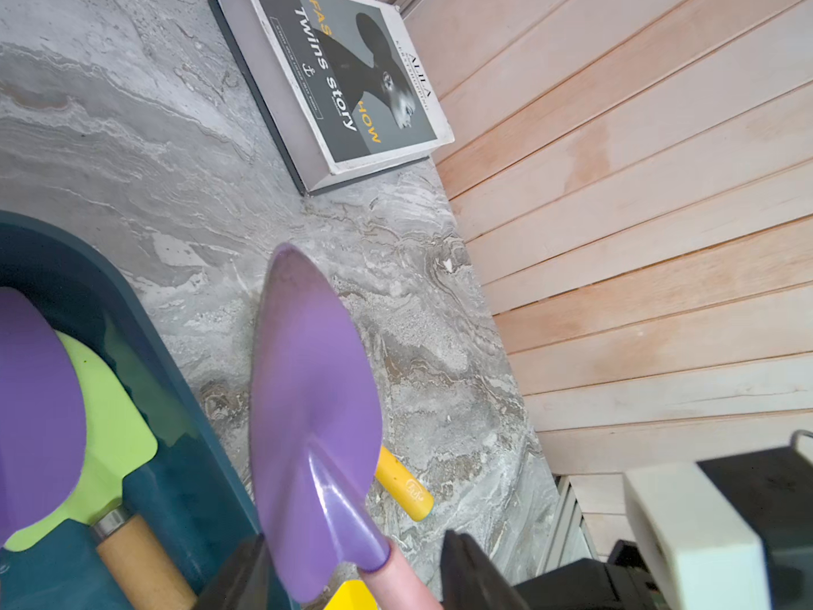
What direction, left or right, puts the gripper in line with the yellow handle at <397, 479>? right
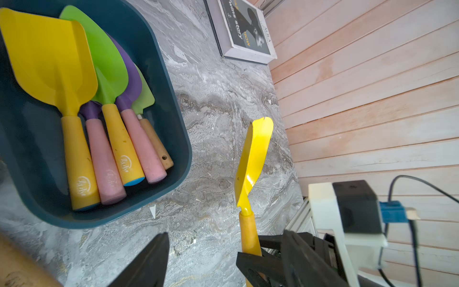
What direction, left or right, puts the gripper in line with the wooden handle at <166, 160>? left
